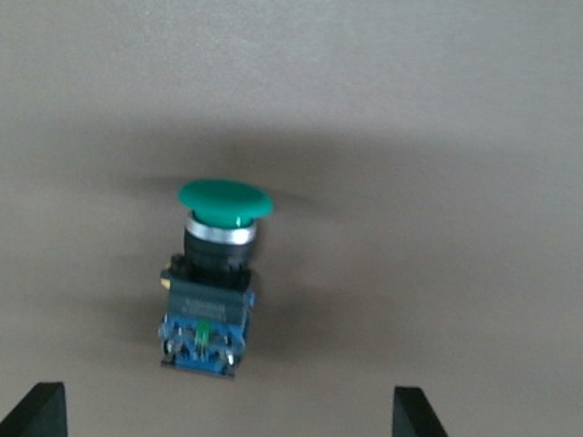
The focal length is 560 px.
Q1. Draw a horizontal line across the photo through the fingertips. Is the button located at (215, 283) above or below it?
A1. Above.

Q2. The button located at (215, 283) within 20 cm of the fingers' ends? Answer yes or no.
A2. Yes.

